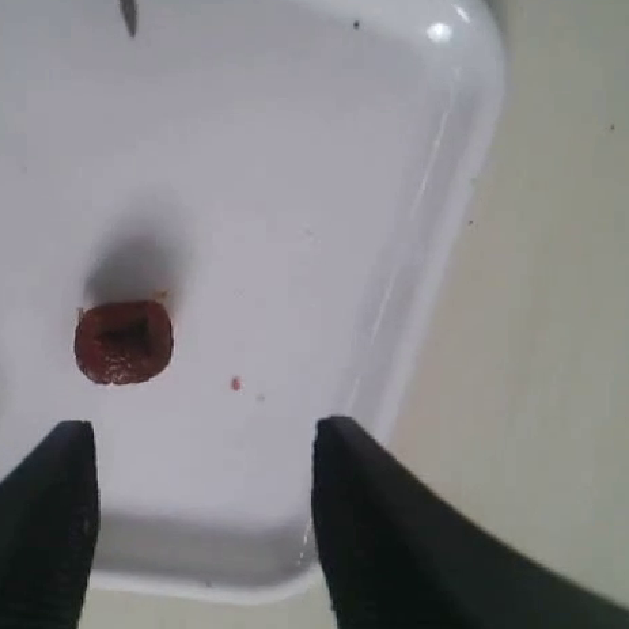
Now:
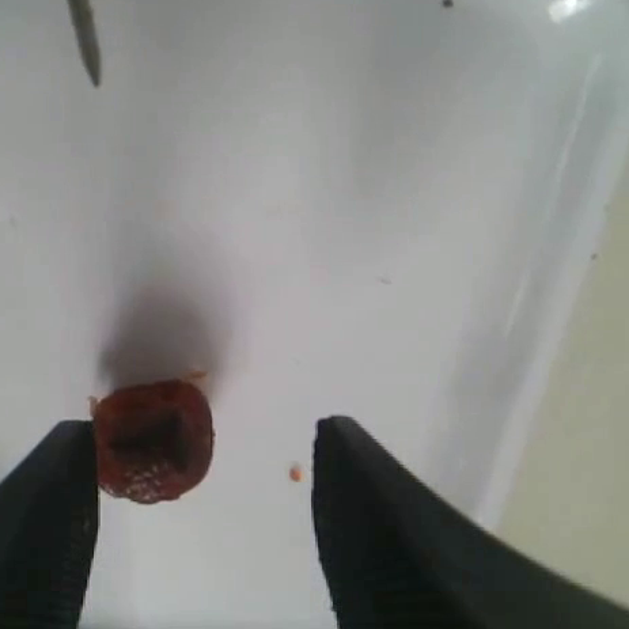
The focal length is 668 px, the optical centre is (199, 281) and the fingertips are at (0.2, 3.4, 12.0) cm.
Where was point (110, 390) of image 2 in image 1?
[94, 304]
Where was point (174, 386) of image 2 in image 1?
[144, 303]
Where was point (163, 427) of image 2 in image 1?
[134, 327]
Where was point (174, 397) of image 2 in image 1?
[144, 306]
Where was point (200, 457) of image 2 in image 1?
[163, 350]
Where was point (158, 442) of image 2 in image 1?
[130, 335]
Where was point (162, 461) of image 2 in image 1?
[133, 348]
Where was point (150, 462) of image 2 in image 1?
[124, 349]
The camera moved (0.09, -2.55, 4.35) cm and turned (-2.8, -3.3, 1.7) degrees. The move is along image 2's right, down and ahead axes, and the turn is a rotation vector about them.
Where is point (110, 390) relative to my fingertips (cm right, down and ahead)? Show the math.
Match in image 1: (94, 304)
Lens distortion: small
Without the rotation = (94, 304) rotated by (2.8, 3.3, -1.7) degrees = (133, 274)
Shift in y = 274 - 390 = -116 px
Pixels from centre = 274 - 281 = -7 px
Depth = (focal length × move down - pixels from centre × move ahead) / shift = (668 × (-2.55) - (-7) × 4.35) / (-116) = (-1703.4 - (-30.45)) / (-116) = -1672.95 / (-116) = 14.4 cm
Right of the camera = (x - centre x) × depth / focal length = (110 - 199) × 14.4 / 668 = -1.9 cm
Down from the camera = (y - centre y) × depth / focal length = (390 - 281) × 14.4 / 668 = 2.3 cm
Offset = (right, down, depth) - fingertips = (-1.9, 2.3, 14.4) - (0.2, 3.4, 12.0) = (-2.1, -1.1, 2.4) cm
Between the fingers? no
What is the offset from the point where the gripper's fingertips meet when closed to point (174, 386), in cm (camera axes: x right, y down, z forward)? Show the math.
Match in image 1: (144, 303)
Lens distortion: small
Without the rotation = (144, 303) rotated by (2.8, 3.3, -1.7) degrees = (183, 271)
Shift in y = 271 - 386 = -115 px
Pixels from centre = 271 - 281 = -10 px
Depth = (focal length × move down - pixels from centre × move ahead) / shift = (668 × (-2.55) - (-10) × 4.35) / (-115) = (-1703.4 - (-43.5)) / (-115) = -1659.9 / (-115) = 14.4 cm
Right of the camera = (x - centre x) × depth / focal length = (174 - 199) × 14.4 / 668 = -0.5 cm
Down from the camera = (y - centre y) × depth / focal length = (386 - 281) × 14.4 / 668 = 2.3 cm
Offset = (right, down, depth) - fingertips = (-0.5, 2.3, 14.4) - (0.2, 3.4, 12.0) = (-0.7, -1.1, 2.4) cm
Between the fingers? no
